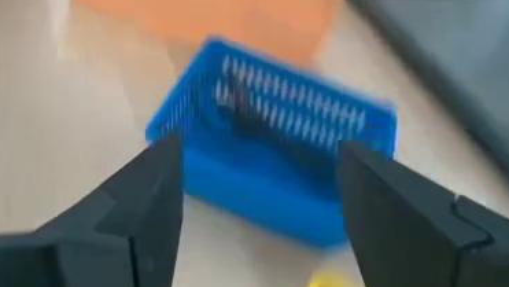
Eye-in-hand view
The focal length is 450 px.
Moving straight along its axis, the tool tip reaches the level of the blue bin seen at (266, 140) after 22.5 centimetres.
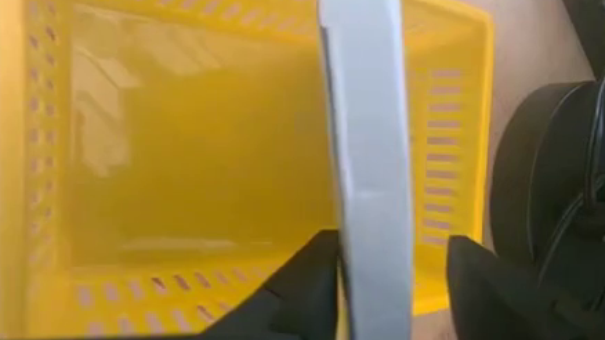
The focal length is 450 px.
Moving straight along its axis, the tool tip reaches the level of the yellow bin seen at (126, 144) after 5.0 centimetres.
